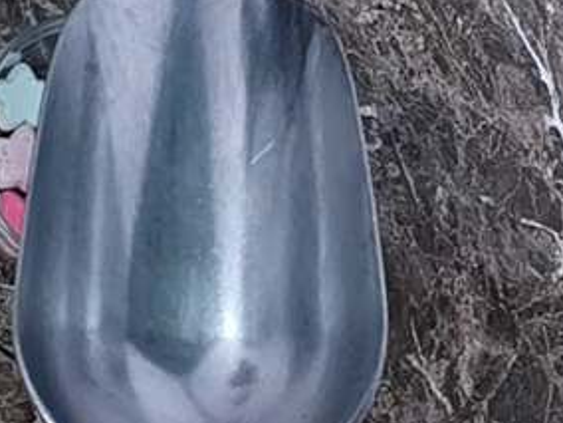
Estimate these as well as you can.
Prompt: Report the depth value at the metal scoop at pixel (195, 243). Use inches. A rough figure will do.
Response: Maybe 5 in.

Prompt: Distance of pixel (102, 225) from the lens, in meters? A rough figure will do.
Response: Roughly 0.11 m from the viewpoint.

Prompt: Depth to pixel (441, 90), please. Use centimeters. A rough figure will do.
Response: It's 36 cm away.

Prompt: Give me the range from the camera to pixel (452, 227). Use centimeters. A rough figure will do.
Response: It's about 35 cm away.

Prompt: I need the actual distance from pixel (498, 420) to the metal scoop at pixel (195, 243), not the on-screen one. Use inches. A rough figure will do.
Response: 12 in or so.

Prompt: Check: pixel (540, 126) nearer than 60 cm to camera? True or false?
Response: True

